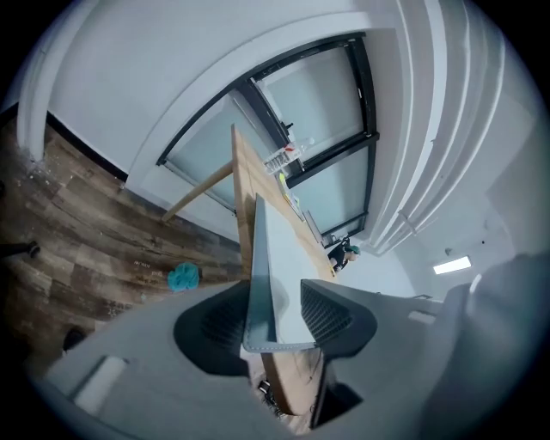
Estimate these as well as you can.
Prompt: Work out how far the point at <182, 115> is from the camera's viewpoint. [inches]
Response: About 15.8 in.

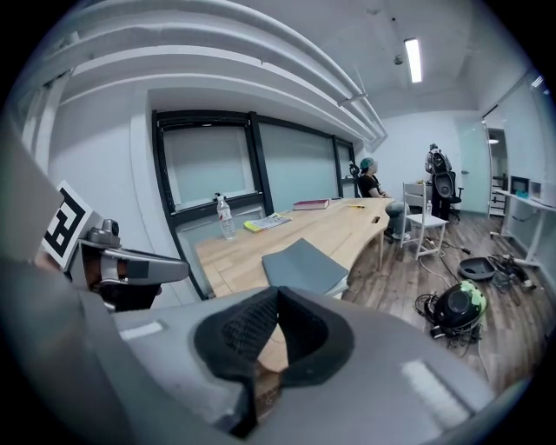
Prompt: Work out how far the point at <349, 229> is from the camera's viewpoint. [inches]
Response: About 21.0 in.

